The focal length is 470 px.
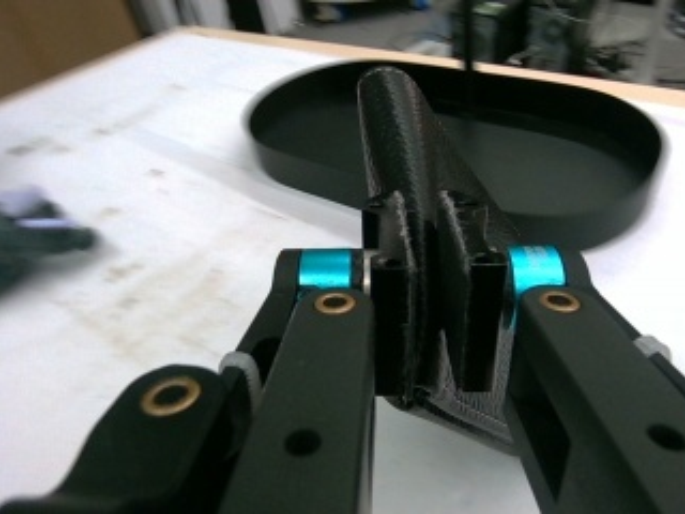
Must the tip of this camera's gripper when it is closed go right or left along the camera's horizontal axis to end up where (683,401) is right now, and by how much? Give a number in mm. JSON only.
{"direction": "right", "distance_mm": 22}

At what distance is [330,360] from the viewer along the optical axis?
0.064 metres

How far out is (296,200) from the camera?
1.055ft

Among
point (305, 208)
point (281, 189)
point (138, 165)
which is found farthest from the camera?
point (138, 165)

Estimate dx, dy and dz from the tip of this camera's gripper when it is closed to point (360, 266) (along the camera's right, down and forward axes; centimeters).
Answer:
(-1.5, -0.5, -2.0)

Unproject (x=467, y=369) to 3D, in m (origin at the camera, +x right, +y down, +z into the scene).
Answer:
(0.025, 0.023, 0.091)

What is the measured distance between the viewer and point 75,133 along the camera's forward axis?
0.465 metres

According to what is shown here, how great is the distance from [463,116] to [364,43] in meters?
2.033

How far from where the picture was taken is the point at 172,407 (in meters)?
0.059

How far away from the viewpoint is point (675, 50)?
1.648 metres

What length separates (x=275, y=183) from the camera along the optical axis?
34.1cm

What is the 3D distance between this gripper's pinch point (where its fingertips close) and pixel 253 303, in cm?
16.1

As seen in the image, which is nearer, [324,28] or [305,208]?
[305,208]

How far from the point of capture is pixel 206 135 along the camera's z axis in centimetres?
41.8

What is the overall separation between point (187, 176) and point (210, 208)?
0.184 feet

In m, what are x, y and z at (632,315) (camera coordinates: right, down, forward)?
(0.137, 0.028, 0.207)

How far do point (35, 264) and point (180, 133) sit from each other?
0.556 ft

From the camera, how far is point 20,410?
0.232 meters

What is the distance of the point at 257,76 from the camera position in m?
0.506

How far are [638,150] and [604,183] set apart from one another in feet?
0.103

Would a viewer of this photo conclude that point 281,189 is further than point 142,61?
No

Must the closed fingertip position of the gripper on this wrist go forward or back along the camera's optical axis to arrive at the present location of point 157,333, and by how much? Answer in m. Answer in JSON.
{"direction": "forward", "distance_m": 0.142}

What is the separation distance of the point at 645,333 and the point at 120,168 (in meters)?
0.391

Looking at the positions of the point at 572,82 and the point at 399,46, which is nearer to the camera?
the point at 572,82

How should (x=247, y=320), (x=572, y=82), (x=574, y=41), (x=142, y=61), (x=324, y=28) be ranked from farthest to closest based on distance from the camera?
1. (x=324, y=28)
2. (x=574, y=41)
3. (x=142, y=61)
4. (x=572, y=82)
5. (x=247, y=320)

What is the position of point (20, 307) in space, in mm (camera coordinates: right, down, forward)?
(-187, 29, 288)

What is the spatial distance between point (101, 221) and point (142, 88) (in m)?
0.252
